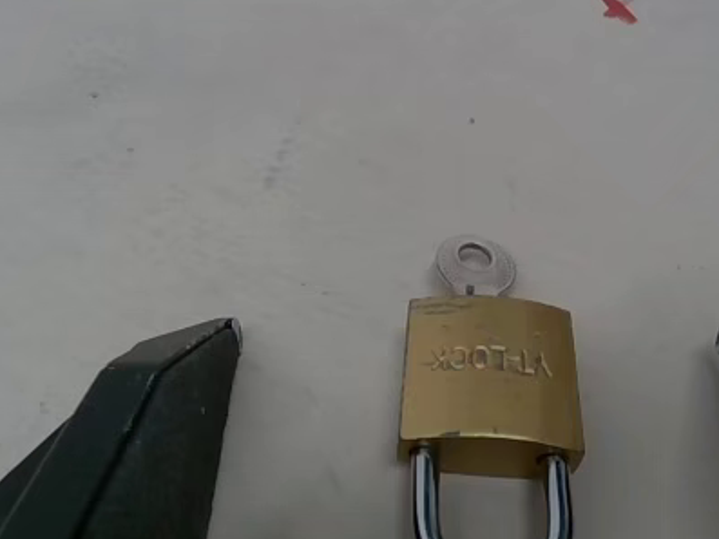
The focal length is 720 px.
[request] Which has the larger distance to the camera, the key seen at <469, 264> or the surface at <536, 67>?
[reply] The farther one is the surface at <536, 67>.
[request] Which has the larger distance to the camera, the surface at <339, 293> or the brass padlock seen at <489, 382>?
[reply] The farther one is the surface at <339, 293>.
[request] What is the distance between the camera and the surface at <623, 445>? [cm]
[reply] Roughly 9.7 cm from the viewpoint.
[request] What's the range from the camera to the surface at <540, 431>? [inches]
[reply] 3.3 in or so.
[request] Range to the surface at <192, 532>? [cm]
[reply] Close to 8.2 cm.
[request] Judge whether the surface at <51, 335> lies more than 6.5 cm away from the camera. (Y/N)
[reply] Y.
